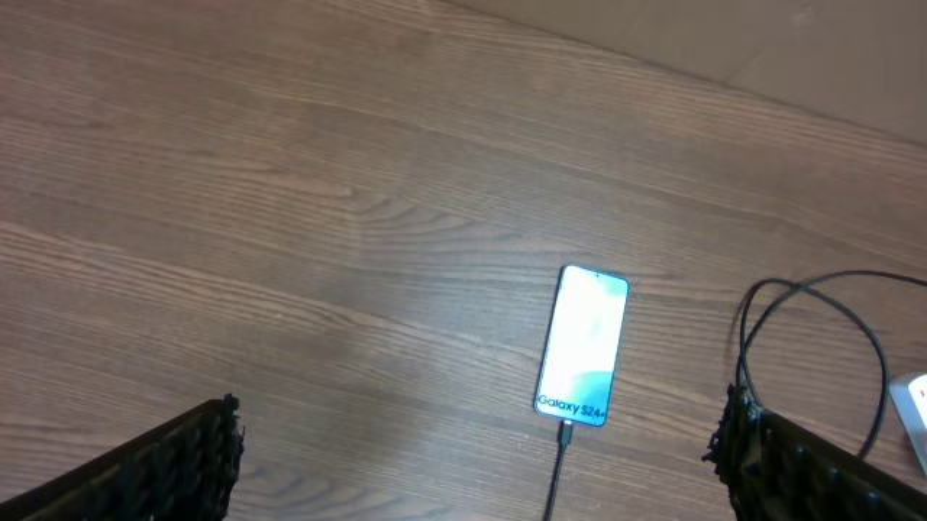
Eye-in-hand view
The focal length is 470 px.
Length of the phone seen at (594, 291) (longest side) (m)? A rough figure will do. Answer in JSON.
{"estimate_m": 0.16}
Tell me how wide the phone seen at (594, 291) is. [m] A rough figure will do. Answer in JSON.
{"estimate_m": 0.08}
